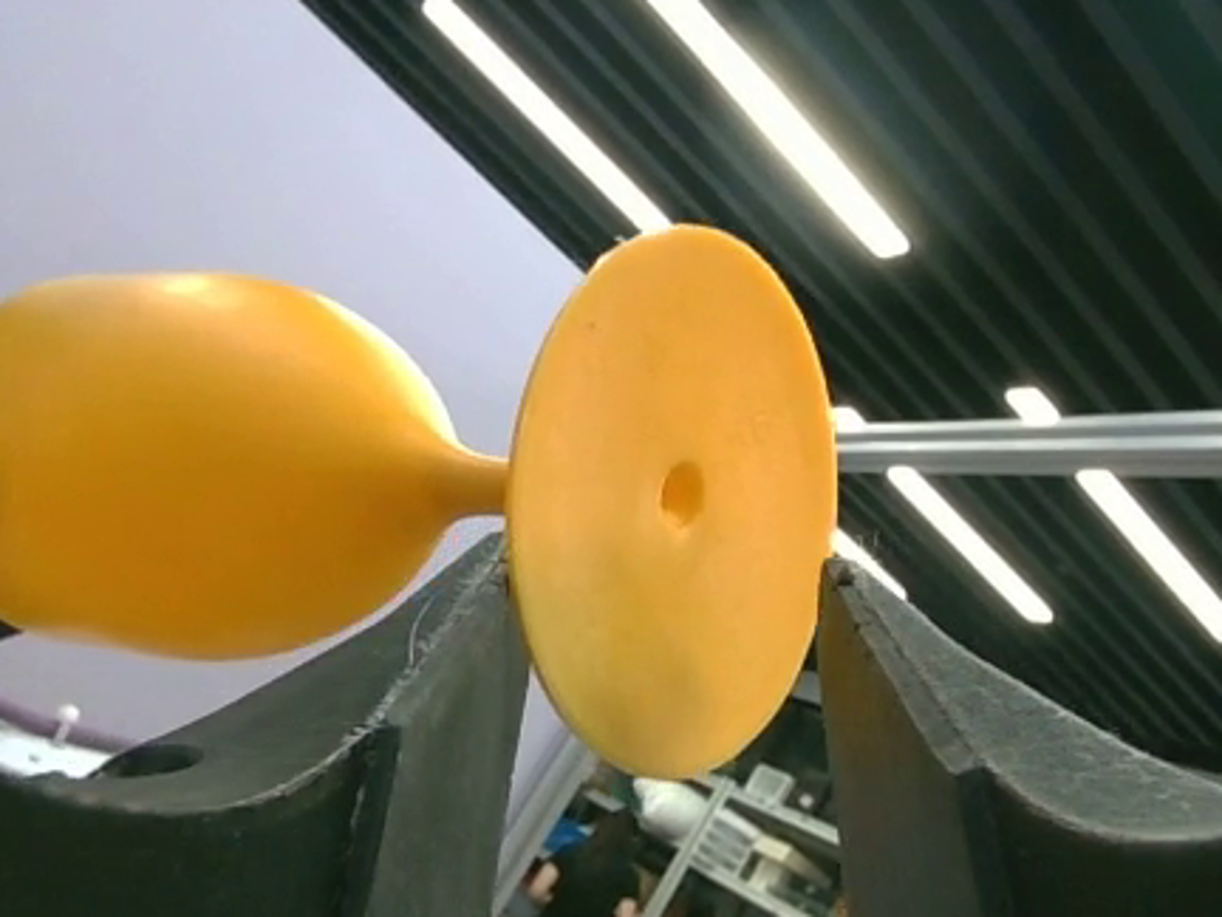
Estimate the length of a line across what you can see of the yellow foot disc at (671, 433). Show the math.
Real size ≈ 7.0 cm
Edge pixels: (671, 230), (671, 776)
Size in the image = 776 - 230 = 546 px
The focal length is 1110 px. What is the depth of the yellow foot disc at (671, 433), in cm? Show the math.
Distance = focal length * real size / size in the image = 1110 * 7.0 / 546 = 14.2 cm
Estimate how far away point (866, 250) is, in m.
2.71
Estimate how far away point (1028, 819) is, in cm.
6.3
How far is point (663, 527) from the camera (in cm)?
14.4
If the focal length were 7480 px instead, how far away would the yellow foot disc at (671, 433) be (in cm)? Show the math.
Distance = focal length * real size / size in the image = 7480 * 7.0 / 546 = 95.9 cm
